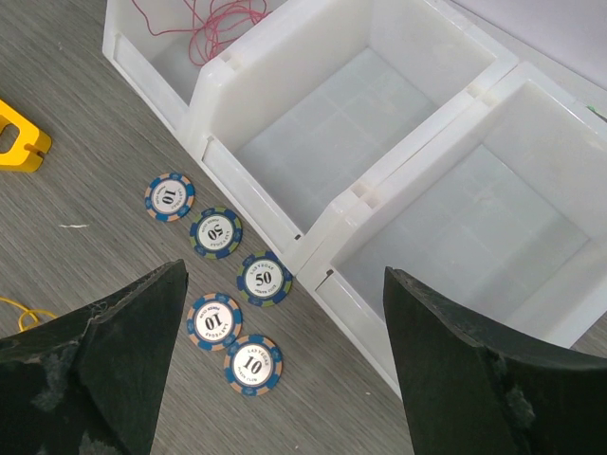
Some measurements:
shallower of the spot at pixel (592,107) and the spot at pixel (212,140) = the spot at pixel (212,140)
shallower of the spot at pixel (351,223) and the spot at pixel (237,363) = the spot at pixel (351,223)
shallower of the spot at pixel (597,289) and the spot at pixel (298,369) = the spot at pixel (597,289)
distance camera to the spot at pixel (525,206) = 11.5 in
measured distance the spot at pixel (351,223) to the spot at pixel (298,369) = 4.7 in
